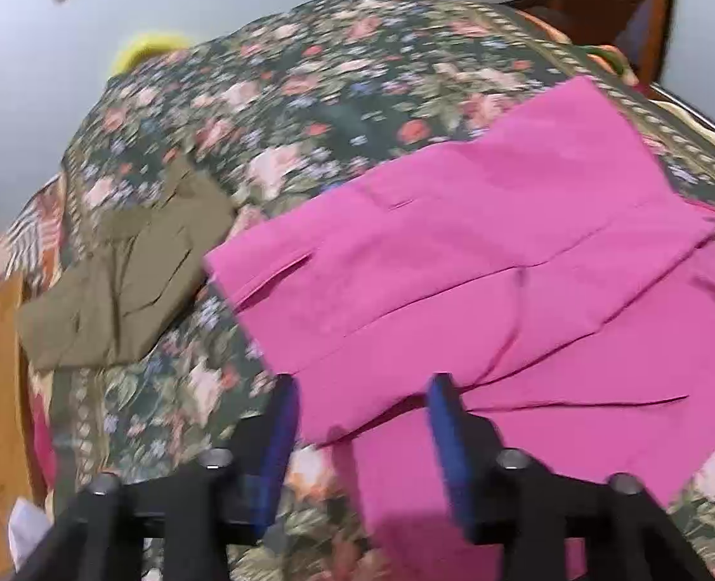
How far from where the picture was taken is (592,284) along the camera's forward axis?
0.659ft

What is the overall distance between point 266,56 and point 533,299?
56.3 cm

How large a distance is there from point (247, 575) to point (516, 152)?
32.5 cm

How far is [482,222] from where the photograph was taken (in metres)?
0.222

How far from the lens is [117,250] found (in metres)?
0.413

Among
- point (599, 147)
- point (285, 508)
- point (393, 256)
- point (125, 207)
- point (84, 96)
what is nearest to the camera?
point (285, 508)

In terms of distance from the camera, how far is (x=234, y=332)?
9.76 inches

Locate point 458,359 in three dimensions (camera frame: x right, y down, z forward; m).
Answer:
(0.046, 0.031, 0.171)

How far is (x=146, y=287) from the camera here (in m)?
0.375

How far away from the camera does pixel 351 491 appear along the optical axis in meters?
0.152

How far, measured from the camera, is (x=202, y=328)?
0.271 meters

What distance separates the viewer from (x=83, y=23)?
827 millimetres

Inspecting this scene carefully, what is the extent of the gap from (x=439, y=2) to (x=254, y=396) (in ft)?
1.936

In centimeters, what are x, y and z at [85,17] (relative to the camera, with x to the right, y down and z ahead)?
(-91.8, -90.9, 81.5)

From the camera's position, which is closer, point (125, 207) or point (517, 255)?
point (517, 255)

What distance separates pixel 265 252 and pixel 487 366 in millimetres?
126

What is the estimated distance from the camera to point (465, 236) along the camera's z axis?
20.8 centimetres

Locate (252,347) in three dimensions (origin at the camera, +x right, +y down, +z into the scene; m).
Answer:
(-0.063, 0.035, 0.228)

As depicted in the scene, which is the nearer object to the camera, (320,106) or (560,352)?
(560,352)

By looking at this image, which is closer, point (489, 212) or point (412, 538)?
point (412, 538)

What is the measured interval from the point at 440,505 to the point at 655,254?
20.8 cm

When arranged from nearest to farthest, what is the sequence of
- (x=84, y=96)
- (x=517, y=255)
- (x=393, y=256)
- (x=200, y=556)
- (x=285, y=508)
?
(x=200, y=556) < (x=285, y=508) < (x=393, y=256) < (x=517, y=255) < (x=84, y=96)

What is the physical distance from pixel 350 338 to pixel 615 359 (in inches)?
5.34
